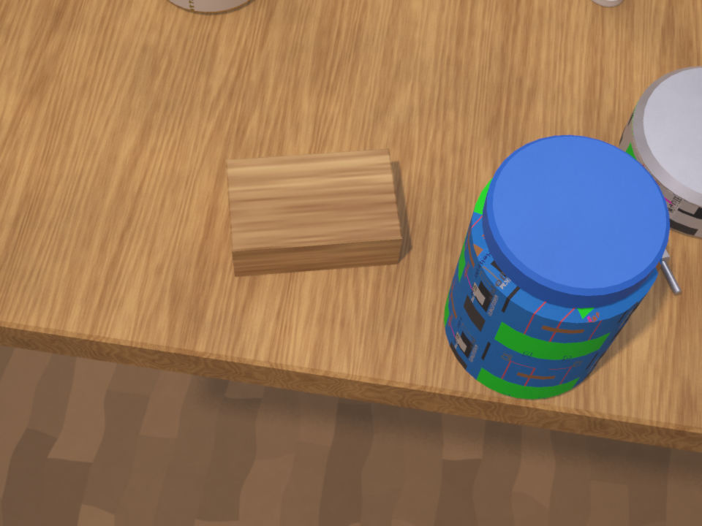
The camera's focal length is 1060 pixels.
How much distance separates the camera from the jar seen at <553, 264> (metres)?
~0.387 m

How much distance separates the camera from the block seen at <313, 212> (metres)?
~0.490 m

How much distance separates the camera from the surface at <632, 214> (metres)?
~0.399 m

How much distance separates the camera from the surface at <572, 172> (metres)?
~0.406 m

